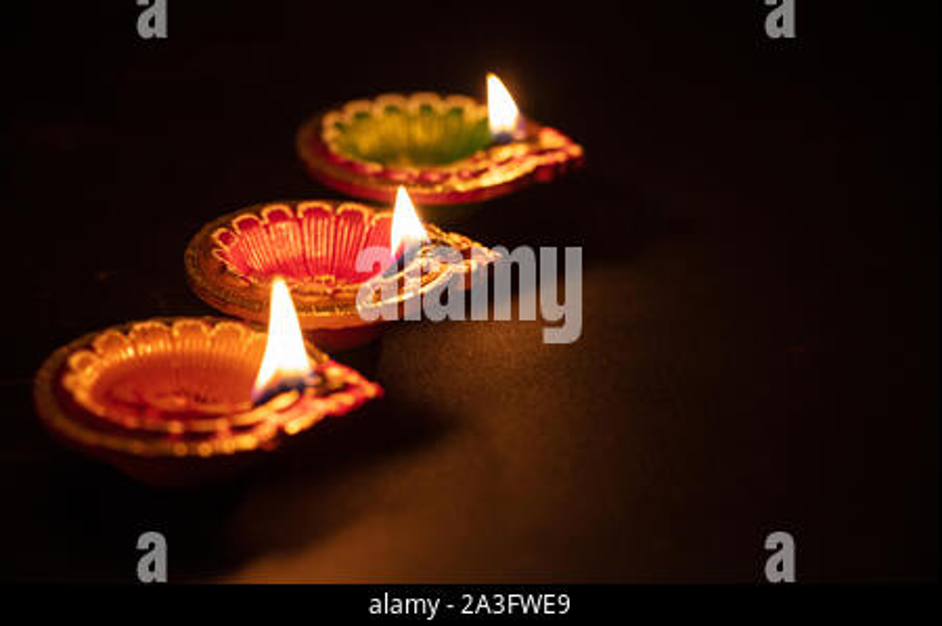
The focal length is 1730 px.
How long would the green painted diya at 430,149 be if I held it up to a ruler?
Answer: 81 mm.
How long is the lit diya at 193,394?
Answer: 75 mm.
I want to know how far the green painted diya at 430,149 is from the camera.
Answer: 519 mm.
